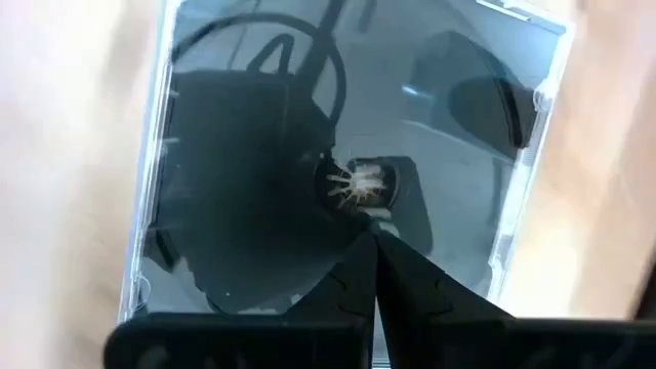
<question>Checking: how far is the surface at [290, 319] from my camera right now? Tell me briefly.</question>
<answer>The depth is 3.5 centimetres.</answer>
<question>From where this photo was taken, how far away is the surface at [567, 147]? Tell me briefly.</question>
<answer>12.9 centimetres or so.</answer>
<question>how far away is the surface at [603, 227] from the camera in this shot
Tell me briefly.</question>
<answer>Estimated at 14.2 centimetres.</answer>
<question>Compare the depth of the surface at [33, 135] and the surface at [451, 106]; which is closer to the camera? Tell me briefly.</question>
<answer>It's the surface at [33, 135].</answer>
